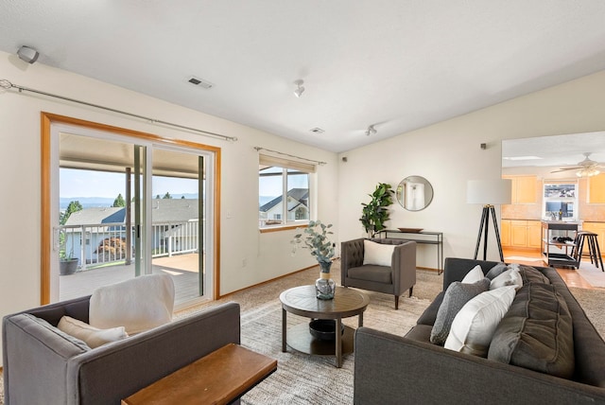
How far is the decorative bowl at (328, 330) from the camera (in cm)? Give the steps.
Edges: (309, 330), (344, 330)
True size ≈ 31.3 cm
Apparent size = 344 − 309 = 35 px
Focal length ≈ 310 px
Depth = focal length × true size ÷ apparent size = 310 × 31.3 ÷ 35 = 277.2 cm
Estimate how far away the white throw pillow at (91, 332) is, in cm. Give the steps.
Edges: (57, 324), (127, 337)
True size ≈ 31.0 cm
Apparent size = √((127 − 57)² + (337 − 324)²) = 71 px
Depth = focal length × true size ÷ apparent size = 310 × 31.0 ÷ 71 = 135.4 cm
